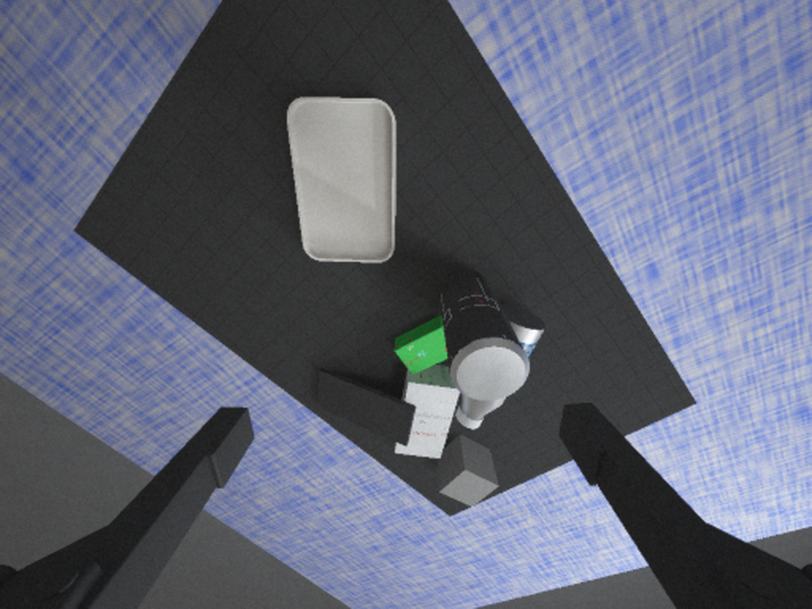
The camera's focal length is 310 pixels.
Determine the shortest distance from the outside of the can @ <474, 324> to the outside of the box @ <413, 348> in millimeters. 9 mm.
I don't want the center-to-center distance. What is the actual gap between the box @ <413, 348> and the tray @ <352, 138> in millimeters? 85 mm.
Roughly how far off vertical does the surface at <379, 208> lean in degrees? 90 degrees.
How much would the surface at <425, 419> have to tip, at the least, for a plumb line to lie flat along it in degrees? 90 degrees.
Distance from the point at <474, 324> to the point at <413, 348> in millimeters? 124 mm.
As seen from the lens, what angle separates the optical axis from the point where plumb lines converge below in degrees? 27 degrees.
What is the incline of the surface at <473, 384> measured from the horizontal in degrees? 1 degree.
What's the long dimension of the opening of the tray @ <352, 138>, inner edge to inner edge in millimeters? 129 mm.
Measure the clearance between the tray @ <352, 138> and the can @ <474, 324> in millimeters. 59 mm.
